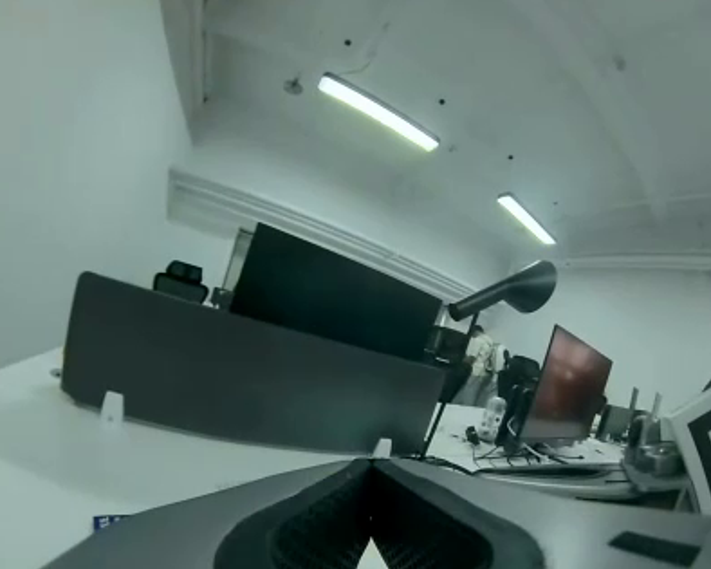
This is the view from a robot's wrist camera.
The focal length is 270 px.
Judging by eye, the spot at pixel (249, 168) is 10 feet from the camera.
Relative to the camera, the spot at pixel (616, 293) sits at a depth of 9 feet.
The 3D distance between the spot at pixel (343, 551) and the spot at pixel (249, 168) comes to 12 feet.
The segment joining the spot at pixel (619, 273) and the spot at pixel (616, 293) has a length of 1 foot.
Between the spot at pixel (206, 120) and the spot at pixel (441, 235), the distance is 12 feet.
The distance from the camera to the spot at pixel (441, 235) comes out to 13 feet.
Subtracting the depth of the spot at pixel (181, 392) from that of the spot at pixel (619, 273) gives 8 feet.
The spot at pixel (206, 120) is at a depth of 10 feet.
